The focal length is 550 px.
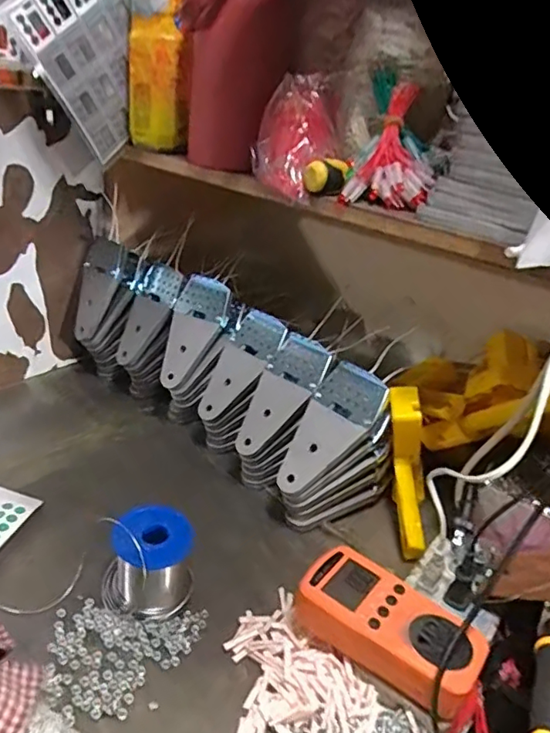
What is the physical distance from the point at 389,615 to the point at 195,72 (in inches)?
20.34

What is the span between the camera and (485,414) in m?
0.571

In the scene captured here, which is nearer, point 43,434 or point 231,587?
point 231,587

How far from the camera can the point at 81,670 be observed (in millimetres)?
387

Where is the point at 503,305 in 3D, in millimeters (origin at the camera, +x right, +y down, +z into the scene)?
(317, -85, 802)

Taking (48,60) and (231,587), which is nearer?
(231,587)

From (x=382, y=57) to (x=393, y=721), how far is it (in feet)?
1.751

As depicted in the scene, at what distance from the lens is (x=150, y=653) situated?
0.407 m

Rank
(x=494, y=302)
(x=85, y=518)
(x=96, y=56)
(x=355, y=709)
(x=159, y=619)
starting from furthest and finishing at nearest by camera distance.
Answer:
(x=494, y=302) > (x=96, y=56) > (x=85, y=518) > (x=159, y=619) > (x=355, y=709)

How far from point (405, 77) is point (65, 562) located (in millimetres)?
524

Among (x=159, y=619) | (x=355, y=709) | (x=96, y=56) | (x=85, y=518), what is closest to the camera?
(x=355, y=709)

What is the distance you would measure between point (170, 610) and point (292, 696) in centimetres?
11.4

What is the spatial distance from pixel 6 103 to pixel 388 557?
0.611m

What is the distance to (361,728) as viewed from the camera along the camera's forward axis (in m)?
0.373

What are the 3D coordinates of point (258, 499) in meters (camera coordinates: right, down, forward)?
(-0.018, 0.142, 0.583)

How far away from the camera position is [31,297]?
0.692 metres

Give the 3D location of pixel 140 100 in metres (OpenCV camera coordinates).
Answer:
(-0.148, -0.288, 0.592)

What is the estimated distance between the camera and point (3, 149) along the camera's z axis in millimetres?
589

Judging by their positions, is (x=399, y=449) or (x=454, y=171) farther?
(x=399, y=449)

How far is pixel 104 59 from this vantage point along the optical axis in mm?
582

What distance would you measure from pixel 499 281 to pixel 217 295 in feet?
1.311

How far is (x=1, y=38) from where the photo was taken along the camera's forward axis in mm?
578

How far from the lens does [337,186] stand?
1.661 ft
